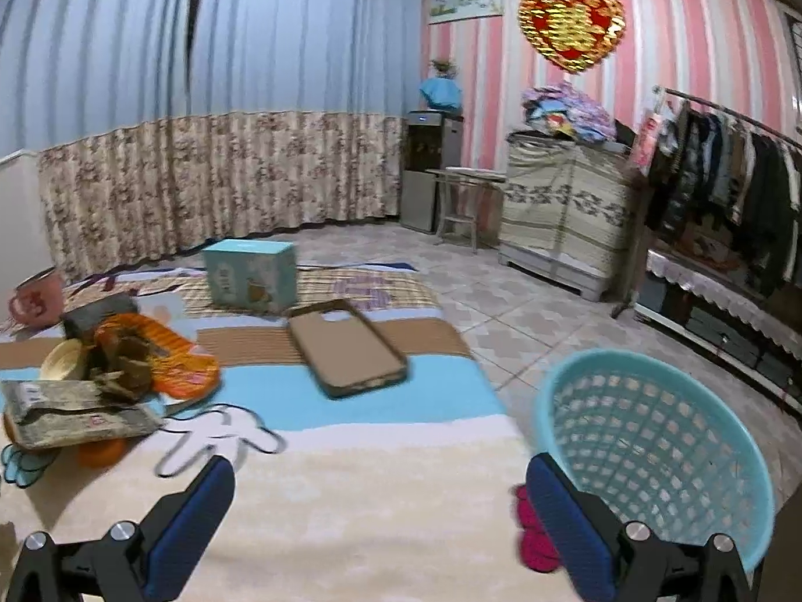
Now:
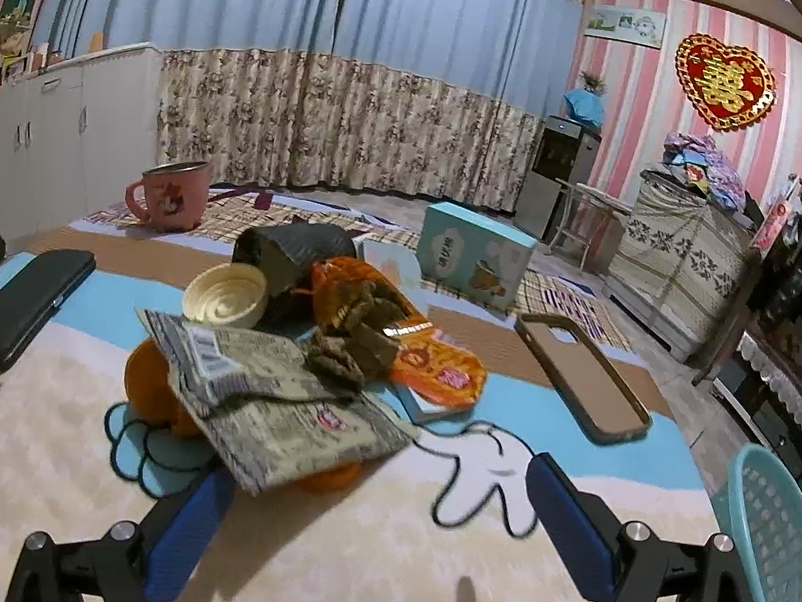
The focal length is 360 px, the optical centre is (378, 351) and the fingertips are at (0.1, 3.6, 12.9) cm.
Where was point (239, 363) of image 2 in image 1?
[47, 397]
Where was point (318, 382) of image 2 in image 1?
[97, 401]
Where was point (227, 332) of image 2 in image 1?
[49, 383]
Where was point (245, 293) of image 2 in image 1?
[73, 358]
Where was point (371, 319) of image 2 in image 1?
[129, 353]
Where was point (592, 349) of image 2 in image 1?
[361, 318]
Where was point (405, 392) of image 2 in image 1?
[162, 396]
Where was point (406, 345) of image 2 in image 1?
[171, 363]
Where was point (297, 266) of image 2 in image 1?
[88, 330]
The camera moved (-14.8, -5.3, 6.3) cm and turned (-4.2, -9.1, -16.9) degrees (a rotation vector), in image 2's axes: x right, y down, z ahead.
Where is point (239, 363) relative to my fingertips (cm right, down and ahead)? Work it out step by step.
Match in image 1: (47, 397)
Lens distortion: too large to triangulate
Depth by eye ≈ 14.6 cm
Right of the camera ≈ -5.9 cm
Down from the camera ≈ 0.5 cm
From the fingertips = (right, down, depth) - fingertips = (-5.9, 0.5, 14.6) - (0.1, 3.6, 12.9) = (-6.0, -3.1, 1.7) cm
Is that point where the fingertips would close? no
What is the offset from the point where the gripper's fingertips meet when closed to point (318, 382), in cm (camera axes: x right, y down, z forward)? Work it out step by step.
Match in image 1: (97, 401)
Lens distortion: too large to triangulate
Depth by eye ≈ 17.6 cm
Right of the camera = (x - centre x) · depth / focal length = (318 - 378) · 17.6 / 360 = -2.9 cm
Down from the camera = (y - centre y) · depth / focal length = (382 - 351) · 17.6 / 360 = 1.5 cm
From the fingertips = (right, down, depth) - fingertips = (-2.9, 1.5, 17.6) - (0.1, 3.6, 12.9) = (-3.0, -2.1, 4.7) cm
Is that point where the fingertips would close? no
